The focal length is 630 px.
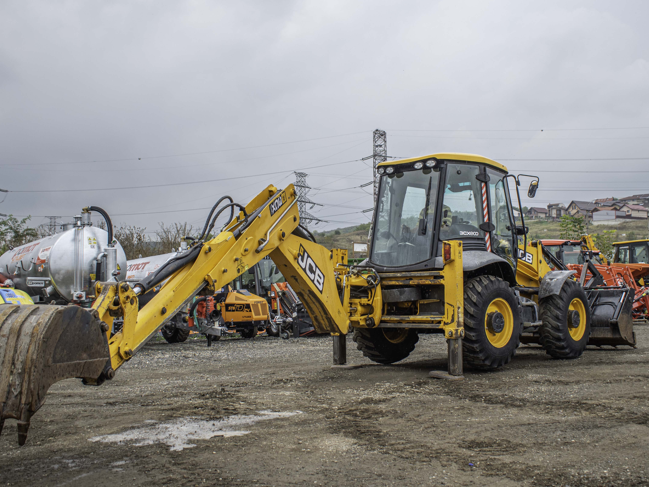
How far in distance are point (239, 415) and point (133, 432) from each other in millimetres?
927

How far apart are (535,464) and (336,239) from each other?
70072mm

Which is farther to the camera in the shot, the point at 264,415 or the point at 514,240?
the point at 514,240

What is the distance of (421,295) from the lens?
762 cm

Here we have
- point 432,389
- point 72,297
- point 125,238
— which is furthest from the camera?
point 125,238

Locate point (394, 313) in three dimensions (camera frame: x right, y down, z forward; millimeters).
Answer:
(878, 883, 7839)

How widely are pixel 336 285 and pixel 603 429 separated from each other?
3621 mm

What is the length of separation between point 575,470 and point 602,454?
0.41 metres

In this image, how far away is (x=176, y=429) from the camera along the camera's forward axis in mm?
5075

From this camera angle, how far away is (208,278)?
5.74 metres

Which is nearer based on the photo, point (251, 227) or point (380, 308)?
point (251, 227)

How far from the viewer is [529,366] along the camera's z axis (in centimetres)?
826

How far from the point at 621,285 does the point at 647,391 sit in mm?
12112

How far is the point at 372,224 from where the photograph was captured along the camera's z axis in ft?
27.3

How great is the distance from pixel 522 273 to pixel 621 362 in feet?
5.84

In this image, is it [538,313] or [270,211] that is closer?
[270,211]

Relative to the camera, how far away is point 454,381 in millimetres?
7049

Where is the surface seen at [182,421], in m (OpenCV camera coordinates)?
(-1.20, 1.51, 5.37)

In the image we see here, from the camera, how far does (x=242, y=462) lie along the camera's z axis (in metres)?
4.13

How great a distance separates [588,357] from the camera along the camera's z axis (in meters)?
9.11

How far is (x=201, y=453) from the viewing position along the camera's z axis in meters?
4.34

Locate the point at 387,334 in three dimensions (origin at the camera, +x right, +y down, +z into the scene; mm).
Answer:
(869, 1247, 8578)

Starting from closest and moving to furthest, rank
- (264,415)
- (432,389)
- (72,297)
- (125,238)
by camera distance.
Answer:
(264,415) → (432,389) → (72,297) → (125,238)
